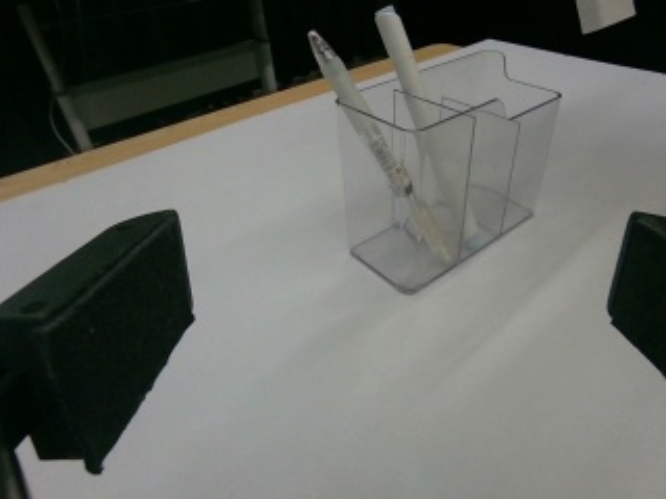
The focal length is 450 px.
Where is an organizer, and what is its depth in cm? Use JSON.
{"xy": [471, 156], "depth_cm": 23.2}
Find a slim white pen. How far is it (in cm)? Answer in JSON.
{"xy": [390, 23], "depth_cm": 23.8}
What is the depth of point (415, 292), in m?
0.262
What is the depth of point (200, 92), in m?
1.777
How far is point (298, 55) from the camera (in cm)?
249.4
